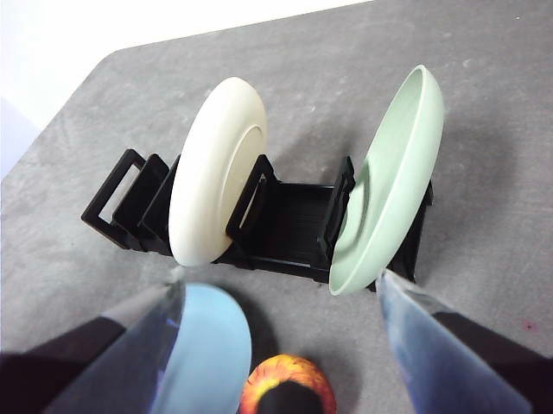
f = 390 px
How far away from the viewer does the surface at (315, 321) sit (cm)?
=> It's roughly 38.4 cm from the lens.
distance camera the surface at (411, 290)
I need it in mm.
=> It's 116 mm away.
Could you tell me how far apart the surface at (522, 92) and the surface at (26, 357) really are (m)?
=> It comes to 0.517 m.
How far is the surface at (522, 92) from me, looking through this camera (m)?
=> The camera is 0.444 m from the surface at (522, 92).
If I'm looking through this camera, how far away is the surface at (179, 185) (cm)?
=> Around 30.6 cm.
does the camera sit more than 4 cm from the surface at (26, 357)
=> yes
